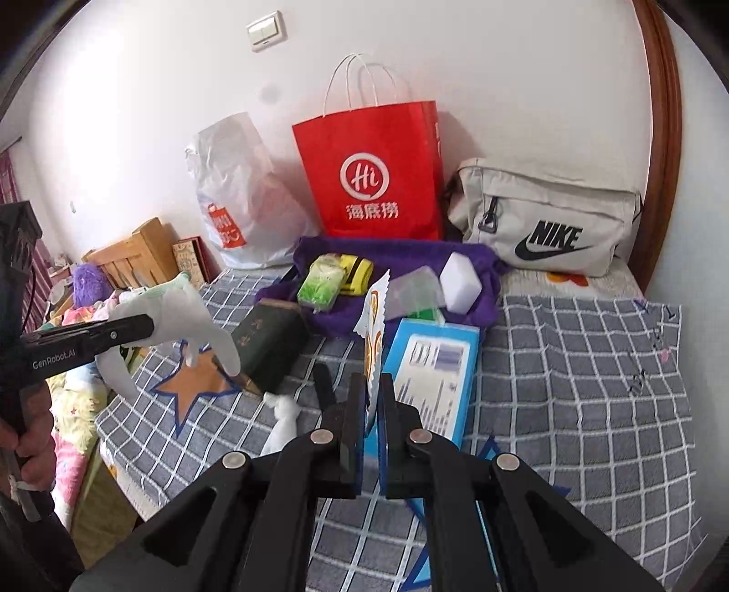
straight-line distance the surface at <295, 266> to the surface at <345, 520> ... 16.4 in.
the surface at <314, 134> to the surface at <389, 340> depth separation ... 2.1 in.
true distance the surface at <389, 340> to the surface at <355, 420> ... 10.7 in.
